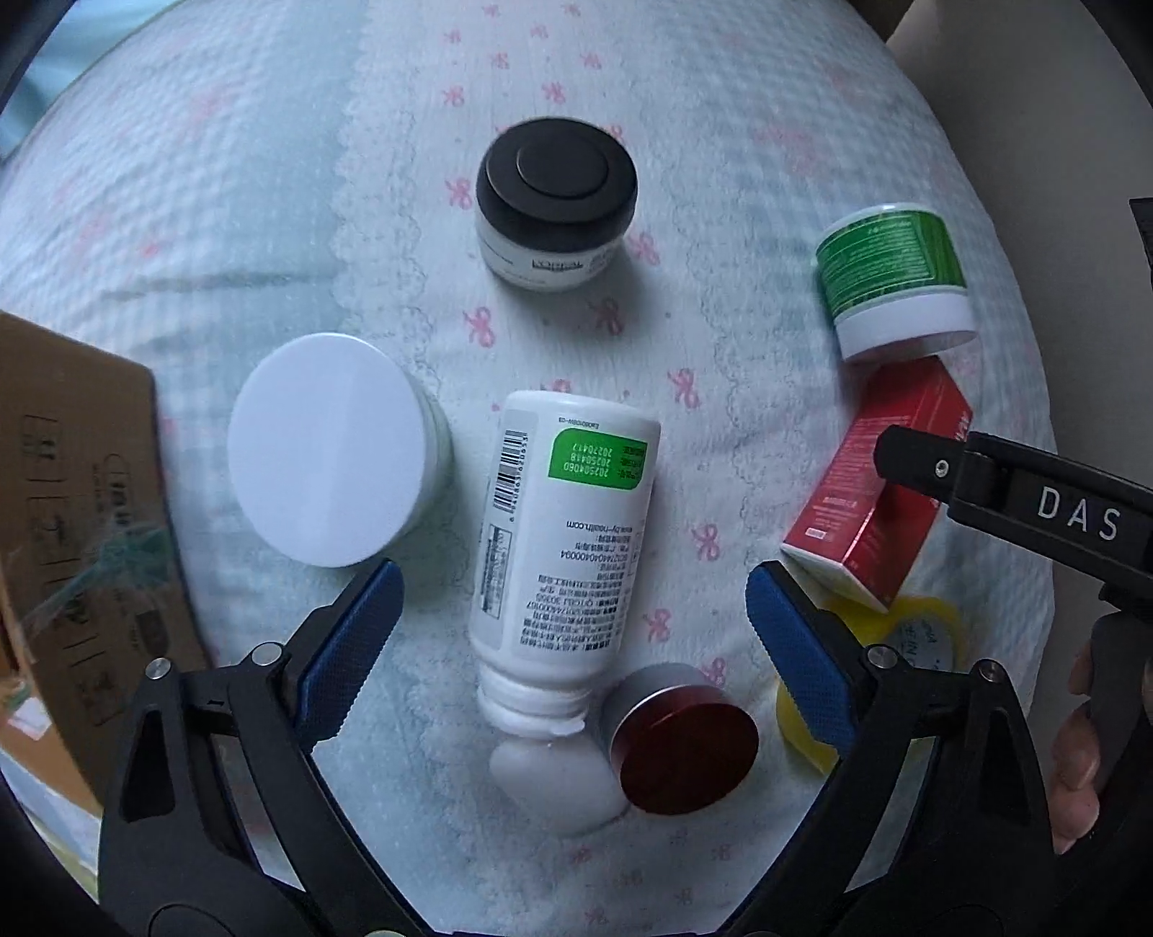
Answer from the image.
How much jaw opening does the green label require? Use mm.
13 millimeters
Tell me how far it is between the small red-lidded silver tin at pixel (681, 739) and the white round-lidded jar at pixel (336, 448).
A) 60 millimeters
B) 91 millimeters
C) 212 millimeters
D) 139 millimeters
D
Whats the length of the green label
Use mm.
24 millimeters
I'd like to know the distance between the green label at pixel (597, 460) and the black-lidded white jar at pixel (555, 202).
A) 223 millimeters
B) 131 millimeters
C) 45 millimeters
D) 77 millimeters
D
